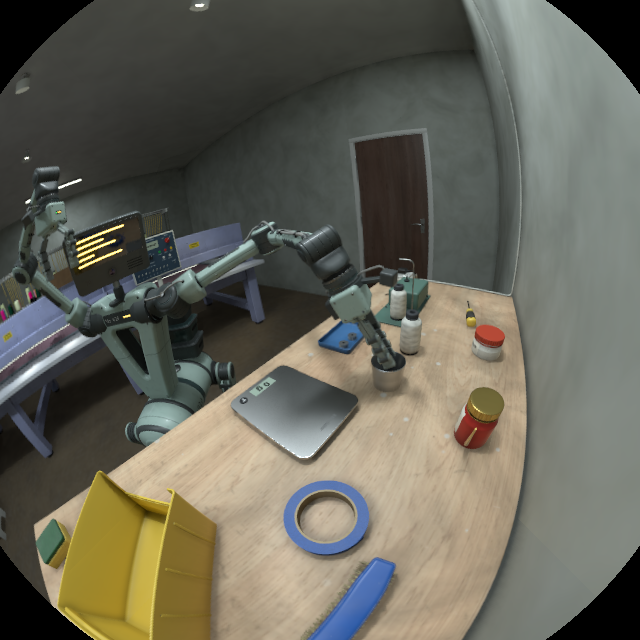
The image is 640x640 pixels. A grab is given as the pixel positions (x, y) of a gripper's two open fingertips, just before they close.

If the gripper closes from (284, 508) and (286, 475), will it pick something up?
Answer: No

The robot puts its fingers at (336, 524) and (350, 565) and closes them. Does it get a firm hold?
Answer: Yes

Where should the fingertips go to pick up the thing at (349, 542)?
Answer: [[280, 531], [309, 524]]

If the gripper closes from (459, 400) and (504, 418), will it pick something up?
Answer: Yes

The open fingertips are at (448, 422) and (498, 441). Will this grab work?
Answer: No

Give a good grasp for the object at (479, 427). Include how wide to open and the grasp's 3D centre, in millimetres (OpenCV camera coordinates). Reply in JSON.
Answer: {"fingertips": [[458, 403], [502, 424]], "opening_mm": 86, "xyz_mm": [256, 150, 294]}

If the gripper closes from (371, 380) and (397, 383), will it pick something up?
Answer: No

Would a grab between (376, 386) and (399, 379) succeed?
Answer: No

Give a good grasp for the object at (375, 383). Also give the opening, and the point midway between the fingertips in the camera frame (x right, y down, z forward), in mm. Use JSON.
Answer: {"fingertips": [[365, 377], [403, 385]], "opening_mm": 80, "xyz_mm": [128, 122, 446]}

